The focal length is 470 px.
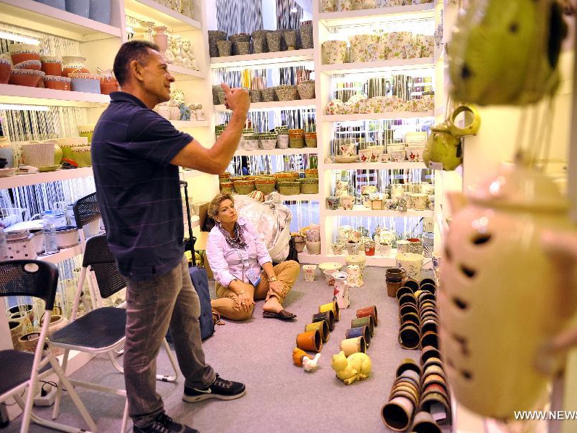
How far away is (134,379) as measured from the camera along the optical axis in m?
1.97

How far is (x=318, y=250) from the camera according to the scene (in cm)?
461

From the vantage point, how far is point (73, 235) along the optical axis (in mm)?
2849

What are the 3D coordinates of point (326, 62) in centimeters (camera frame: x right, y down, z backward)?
(35, -144, -438)

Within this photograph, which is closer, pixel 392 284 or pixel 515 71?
pixel 515 71

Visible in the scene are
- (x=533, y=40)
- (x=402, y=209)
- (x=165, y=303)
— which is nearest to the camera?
(x=533, y=40)

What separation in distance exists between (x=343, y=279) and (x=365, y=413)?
1342 millimetres

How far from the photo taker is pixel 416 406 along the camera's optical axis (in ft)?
6.91

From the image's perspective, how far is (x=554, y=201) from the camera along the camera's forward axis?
0.56 m

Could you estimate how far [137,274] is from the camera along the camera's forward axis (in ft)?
6.19

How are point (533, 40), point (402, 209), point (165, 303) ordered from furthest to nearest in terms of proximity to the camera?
point (402, 209)
point (165, 303)
point (533, 40)

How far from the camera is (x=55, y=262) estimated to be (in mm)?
2786

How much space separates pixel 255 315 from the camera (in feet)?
11.4

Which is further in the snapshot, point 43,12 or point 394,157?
point 394,157

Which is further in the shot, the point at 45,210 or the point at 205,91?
the point at 205,91

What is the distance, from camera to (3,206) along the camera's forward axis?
9.41ft

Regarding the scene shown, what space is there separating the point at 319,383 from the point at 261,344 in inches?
23.7

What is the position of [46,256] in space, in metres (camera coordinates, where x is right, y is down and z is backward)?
(-1.36, 0.23, -2.66)

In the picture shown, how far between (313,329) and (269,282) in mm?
768

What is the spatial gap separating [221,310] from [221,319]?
7cm

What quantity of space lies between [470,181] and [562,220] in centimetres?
106

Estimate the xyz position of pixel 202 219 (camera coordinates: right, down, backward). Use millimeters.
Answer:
(-845, 32, -4604)

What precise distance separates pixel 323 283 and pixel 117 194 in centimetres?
254
